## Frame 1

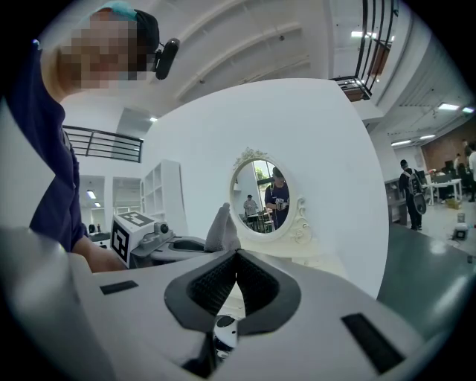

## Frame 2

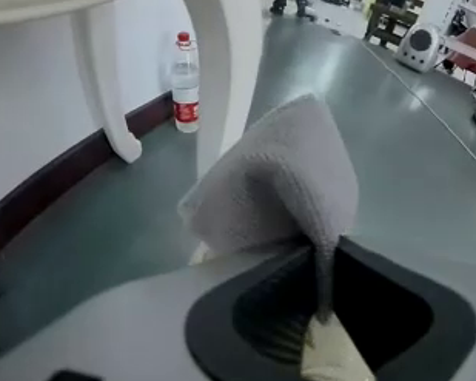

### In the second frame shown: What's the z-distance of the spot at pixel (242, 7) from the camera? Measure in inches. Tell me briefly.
7.4 inches from the camera.

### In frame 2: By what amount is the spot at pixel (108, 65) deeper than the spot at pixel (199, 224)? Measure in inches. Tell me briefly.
Looks like 12.0 inches.

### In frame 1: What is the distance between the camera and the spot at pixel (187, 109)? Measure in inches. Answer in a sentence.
I'd estimate 55.0 inches.

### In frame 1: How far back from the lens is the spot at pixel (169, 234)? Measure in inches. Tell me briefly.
7.2 inches, roughly.

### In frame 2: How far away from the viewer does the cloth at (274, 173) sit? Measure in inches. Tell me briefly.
Depth: 4.1 inches.

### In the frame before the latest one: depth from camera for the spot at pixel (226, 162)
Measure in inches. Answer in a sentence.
The spot at pixel (226, 162) sits about 38.3 inches away.

